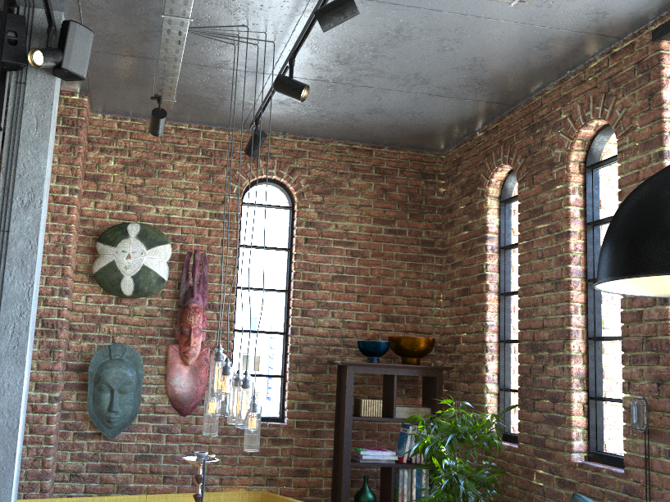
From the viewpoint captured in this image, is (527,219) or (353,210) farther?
(353,210)

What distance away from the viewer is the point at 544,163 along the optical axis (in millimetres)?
4321

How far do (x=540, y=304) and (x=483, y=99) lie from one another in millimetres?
1323

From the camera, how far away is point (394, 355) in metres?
5.36

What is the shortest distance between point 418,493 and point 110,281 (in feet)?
8.39

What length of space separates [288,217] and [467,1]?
242 cm

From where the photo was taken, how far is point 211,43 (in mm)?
3859

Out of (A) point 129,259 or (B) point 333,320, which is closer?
(A) point 129,259

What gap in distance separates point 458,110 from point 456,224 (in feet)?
3.10

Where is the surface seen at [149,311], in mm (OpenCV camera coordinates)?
(-1277, 419, 4901)

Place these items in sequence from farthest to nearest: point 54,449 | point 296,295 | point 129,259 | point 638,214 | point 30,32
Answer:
point 296,295 > point 129,259 > point 54,449 > point 30,32 > point 638,214

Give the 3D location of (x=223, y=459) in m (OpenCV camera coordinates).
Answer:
(-0.76, 1.43, 4.91)

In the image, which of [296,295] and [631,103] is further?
[296,295]

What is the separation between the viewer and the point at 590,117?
392 centimetres

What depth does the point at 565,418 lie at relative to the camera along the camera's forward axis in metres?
3.94

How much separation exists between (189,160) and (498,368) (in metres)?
2.56

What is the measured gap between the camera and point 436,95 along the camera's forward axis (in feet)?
14.9

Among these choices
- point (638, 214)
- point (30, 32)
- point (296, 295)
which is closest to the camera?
point (638, 214)

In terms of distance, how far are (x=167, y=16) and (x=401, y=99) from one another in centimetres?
181

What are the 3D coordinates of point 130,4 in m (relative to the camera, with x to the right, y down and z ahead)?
(-0.99, -1.20, 3.43)

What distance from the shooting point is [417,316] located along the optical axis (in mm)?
5457

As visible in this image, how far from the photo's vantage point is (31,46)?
3450 mm

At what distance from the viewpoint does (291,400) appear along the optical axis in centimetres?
511
